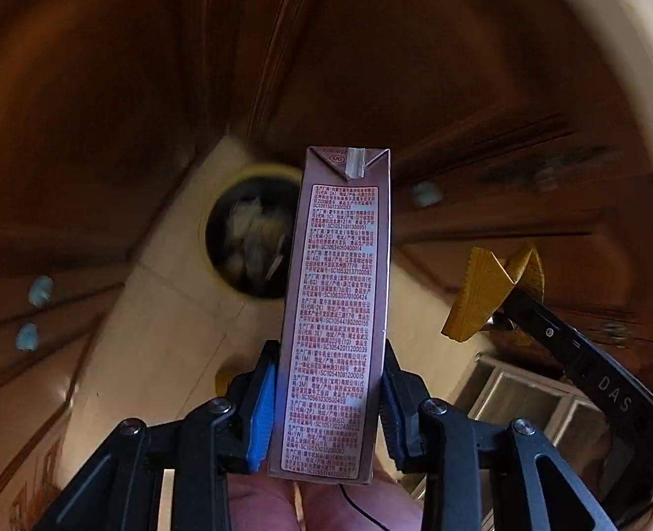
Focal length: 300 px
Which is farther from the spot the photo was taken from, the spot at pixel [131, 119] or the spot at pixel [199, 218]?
The spot at pixel [199, 218].
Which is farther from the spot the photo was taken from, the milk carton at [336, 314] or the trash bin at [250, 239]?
The trash bin.
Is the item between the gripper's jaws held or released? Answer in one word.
Held
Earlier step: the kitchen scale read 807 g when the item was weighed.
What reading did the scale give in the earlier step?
The scale read 807 g.
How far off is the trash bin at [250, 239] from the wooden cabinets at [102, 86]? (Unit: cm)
~48.3 cm.
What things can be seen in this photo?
A carton with red printed text, a black gripper, a round bin, wooden cabinets, a yellow cloth-like item and a pale framed object are in view.
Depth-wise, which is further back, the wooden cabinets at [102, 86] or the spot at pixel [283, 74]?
The spot at pixel [283, 74].
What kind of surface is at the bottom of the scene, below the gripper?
A beige tiled floor
